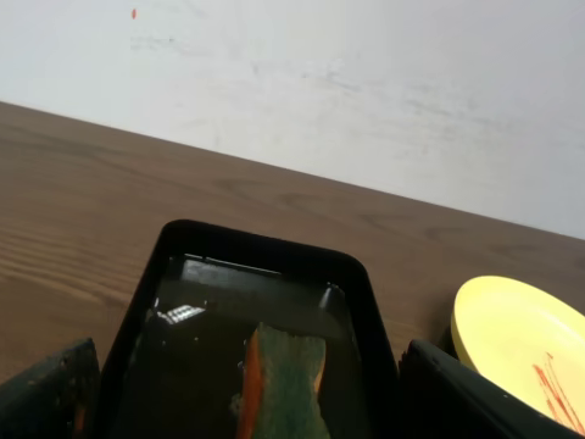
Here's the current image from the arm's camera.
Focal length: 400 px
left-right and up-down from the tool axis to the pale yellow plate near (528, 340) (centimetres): right by 24.9, down by 18.0
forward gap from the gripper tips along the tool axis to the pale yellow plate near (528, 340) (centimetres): 19.8
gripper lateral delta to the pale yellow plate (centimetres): right by 24.9
